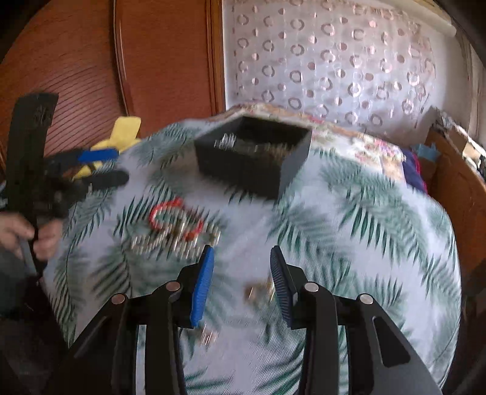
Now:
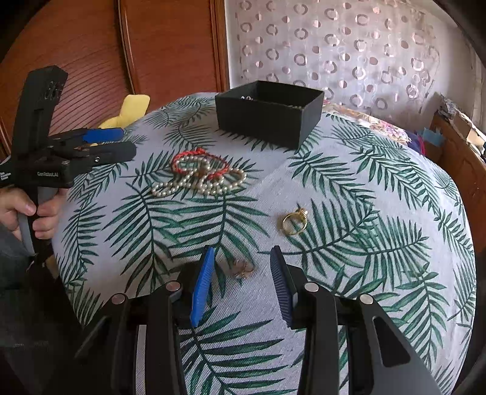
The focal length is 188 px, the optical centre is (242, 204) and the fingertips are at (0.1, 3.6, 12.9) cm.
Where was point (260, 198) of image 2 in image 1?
[231, 262]
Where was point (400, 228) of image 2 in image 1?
[377, 287]
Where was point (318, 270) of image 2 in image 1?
[280, 339]
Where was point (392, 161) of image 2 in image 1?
[380, 207]
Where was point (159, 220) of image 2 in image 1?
[137, 278]
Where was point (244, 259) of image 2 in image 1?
[211, 326]
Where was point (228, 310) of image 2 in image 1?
[196, 367]
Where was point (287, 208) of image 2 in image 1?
[257, 275]
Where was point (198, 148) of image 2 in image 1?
[176, 198]
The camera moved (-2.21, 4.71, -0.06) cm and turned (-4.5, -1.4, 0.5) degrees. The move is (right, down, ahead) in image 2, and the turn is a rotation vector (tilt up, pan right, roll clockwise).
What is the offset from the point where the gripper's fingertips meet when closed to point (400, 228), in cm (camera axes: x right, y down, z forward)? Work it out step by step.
Match in image 1: (377, 287)
Lens distortion: too large to triangulate
Estimated depth ≈ 13.7 cm
Right of the camera ≈ 15.8 cm
Down from the camera ≈ 2.3 cm
From the fingertips = (right, down, depth) − fingertips = (15.8, 2.3, 13.7) − (0.1, 3.6, 12.9) = (15.7, -1.3, 0.8) cm
Between the fingers? no
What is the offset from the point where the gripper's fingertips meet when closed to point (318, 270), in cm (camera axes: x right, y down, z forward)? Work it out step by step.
Match in image 1: (280, 339)
Lens distortion: too large to triangulate
Estimated depth ≈ 12.4 cm
Right of the camera ≈ 5.6 cm
Down from the camera ≈ 4.8 cm
From the fingertips = (right, down, depth) − fingertips = (5.6, 4.8, 12.4) − (0.1, 3.6, 12.9) = (5.5, 1.2, -0.5) cm
Between the fingers? no
